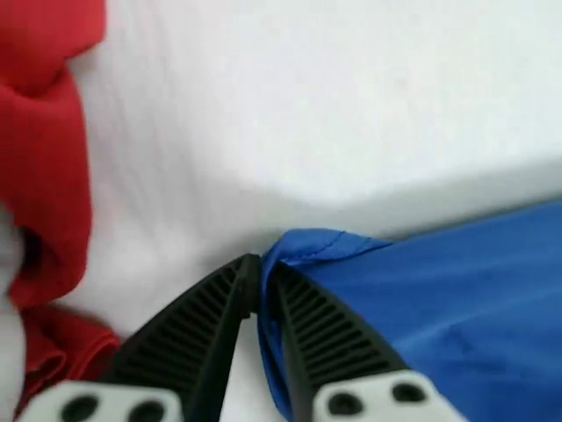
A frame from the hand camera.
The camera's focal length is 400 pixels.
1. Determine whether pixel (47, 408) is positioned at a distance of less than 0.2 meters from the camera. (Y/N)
Y
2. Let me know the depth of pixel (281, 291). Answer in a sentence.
I'd estimate 0.113 meters.
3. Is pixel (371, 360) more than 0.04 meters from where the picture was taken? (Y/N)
Y
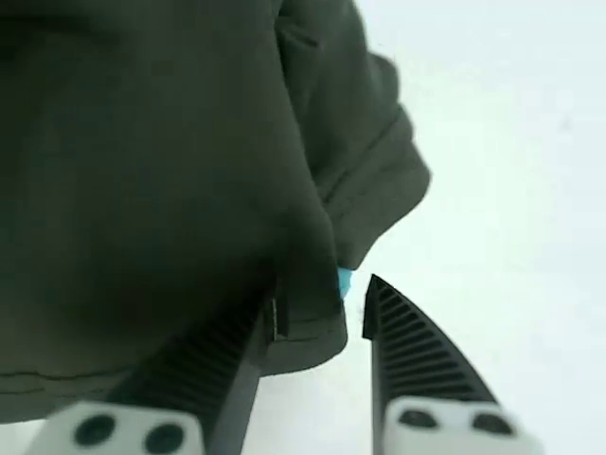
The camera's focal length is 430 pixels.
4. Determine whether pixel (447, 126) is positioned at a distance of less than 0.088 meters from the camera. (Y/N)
N
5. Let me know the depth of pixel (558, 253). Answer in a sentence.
I'd estimate 0.181 meters.
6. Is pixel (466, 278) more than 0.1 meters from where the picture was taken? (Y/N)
Y
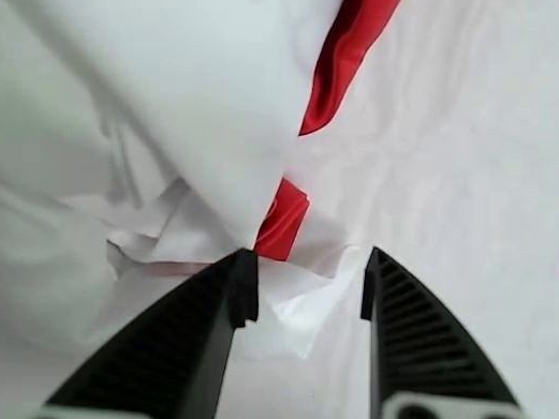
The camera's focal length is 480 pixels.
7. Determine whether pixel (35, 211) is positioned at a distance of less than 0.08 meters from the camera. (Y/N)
N
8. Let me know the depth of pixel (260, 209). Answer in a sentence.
I'd estimate 0.122 meters.
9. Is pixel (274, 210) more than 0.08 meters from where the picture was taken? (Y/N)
Y
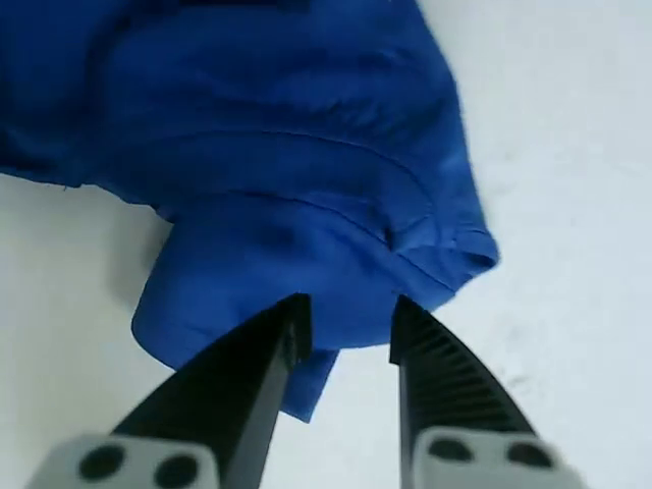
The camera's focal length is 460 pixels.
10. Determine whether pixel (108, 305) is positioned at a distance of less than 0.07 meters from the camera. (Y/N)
N
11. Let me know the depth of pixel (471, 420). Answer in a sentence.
I'd estimate 0.084 meters.
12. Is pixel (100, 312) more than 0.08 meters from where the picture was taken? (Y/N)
Y
